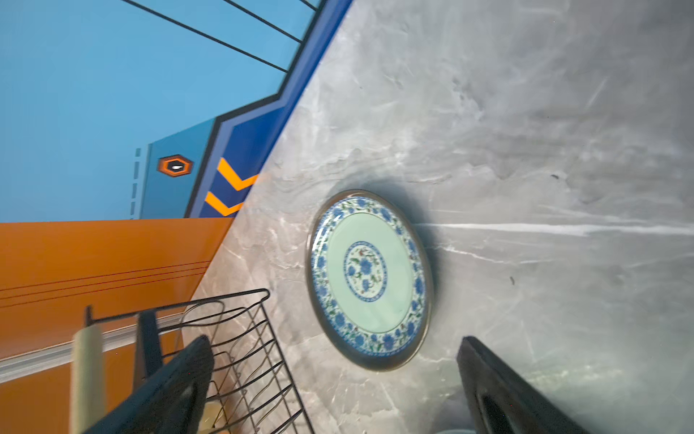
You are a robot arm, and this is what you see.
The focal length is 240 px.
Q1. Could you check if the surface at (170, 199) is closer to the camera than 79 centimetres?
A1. yes

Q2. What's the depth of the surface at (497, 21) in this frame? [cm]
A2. 15.7 centimetres

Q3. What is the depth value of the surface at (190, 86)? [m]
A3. 0.281 metres

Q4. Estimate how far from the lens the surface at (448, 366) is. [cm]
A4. 18.4 centimetres

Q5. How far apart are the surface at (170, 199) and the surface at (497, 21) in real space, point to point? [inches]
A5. 18.6 inches

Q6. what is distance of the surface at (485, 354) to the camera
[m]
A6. 0.082 metres

